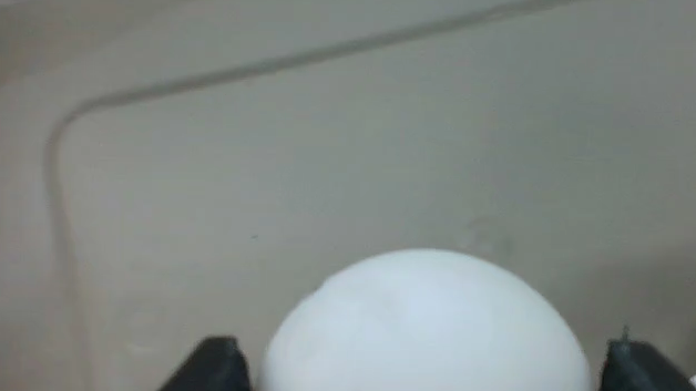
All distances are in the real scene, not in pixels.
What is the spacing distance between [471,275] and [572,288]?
0.107m

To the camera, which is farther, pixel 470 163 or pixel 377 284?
pixel 470 163

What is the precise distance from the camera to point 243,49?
0.712 ft

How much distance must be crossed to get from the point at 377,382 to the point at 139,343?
4.67 inches

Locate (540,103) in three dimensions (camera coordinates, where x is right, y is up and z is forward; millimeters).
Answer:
(42, 20, 214)

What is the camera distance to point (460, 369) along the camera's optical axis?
0.096 metres

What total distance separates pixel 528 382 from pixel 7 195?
0.476 ft

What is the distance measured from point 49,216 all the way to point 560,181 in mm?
107

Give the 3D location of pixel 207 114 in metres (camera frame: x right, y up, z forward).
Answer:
(-0.030, 0.017, 0.214)

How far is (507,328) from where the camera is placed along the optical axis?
0.100 metres

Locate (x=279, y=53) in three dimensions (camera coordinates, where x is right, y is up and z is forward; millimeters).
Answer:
(-15, 31, 217)

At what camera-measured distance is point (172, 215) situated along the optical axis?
0.210 metres

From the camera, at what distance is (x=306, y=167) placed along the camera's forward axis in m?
0.212

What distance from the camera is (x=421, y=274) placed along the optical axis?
0.103m

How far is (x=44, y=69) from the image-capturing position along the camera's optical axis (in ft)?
0.709

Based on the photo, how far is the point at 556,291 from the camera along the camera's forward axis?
206mm

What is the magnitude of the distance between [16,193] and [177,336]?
4.5 cm

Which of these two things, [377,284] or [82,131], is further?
[82,131]

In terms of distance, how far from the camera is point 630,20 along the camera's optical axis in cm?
21.7

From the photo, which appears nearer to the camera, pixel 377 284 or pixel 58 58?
pixel 377 284
